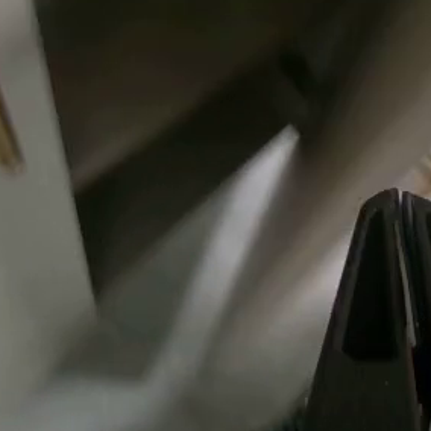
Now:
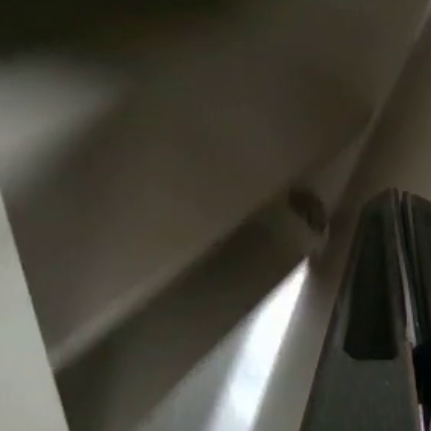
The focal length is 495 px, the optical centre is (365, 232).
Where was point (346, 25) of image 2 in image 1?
out of view
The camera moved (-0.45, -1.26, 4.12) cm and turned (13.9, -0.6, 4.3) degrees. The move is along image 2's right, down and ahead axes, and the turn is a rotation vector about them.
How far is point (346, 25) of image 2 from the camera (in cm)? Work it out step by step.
Same point in image 1: out of view, so can't triangulate
Depth ≈ 48.6 cm
